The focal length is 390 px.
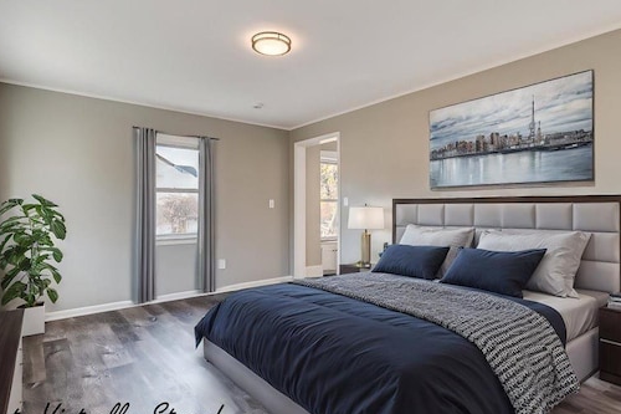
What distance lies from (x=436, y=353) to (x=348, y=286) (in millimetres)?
1304

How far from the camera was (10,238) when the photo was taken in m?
4.02

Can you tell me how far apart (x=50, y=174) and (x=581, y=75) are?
524 centimetres

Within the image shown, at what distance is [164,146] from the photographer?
5231 millimetres

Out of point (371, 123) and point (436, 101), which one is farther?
point (371, 123)

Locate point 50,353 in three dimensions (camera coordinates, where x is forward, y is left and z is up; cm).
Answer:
(335, 218, -123)

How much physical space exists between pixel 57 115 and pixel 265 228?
3.01 meters

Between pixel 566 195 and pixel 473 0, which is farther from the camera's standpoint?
pixel 566 195

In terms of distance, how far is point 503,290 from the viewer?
2720 mm

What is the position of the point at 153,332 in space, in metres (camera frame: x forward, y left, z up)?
(3.86, 1.53, -1.22)

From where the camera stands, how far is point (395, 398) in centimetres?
154

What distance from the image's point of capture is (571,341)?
8.19 ft

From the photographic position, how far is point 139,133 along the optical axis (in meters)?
4.89

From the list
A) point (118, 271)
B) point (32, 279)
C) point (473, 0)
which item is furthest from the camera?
point (118, 271)

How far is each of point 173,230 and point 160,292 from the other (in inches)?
32.3

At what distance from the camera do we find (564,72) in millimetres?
3120

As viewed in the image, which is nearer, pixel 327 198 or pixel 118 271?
pixel 118 271

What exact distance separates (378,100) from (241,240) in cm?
281

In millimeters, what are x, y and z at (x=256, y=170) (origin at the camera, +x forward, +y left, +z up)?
(6017, 823, 552)

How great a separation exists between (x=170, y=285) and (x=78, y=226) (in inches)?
52.0

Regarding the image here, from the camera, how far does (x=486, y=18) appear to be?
107 inches

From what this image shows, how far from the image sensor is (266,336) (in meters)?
2.36

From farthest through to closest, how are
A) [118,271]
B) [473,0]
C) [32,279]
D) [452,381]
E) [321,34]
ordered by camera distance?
[118,271]
[32,279]
[321,34]
[473,0]
[452,381]
